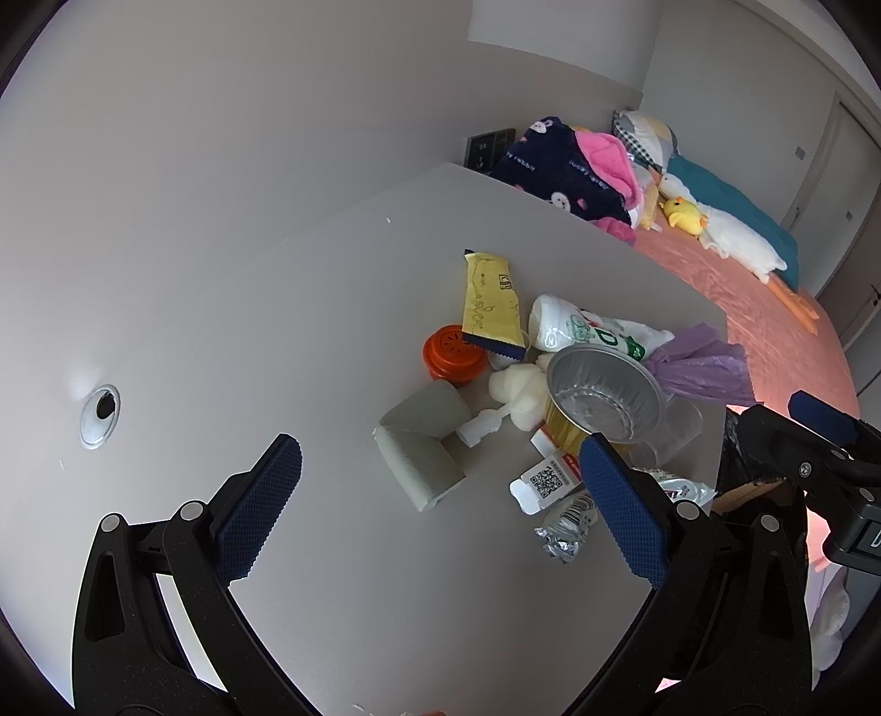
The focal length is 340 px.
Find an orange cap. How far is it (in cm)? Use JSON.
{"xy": [451, 359], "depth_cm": 22.2}
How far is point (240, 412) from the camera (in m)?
0.212
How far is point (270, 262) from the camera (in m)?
0.309
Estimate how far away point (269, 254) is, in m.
0.317
